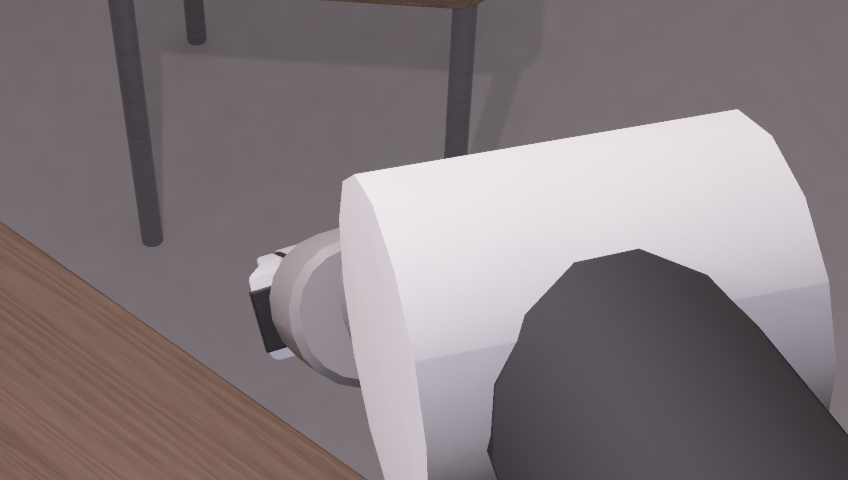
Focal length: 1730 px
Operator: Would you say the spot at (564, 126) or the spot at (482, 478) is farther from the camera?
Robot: the spot at (564, 126)
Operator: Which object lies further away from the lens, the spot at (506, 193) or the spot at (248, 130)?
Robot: the spot at (248, 130)
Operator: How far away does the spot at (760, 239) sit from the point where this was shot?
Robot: 35.5 cm
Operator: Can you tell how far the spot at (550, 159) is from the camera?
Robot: 36.9 cm
